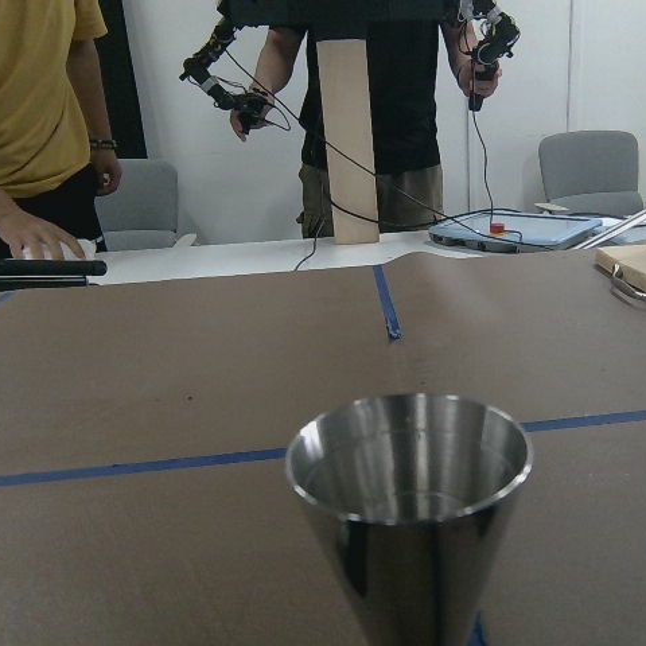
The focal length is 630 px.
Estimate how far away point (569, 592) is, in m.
0.241
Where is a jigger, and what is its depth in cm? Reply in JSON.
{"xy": [405, 481], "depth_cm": 14.7}
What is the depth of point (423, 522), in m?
0.105
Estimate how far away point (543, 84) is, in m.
2.539
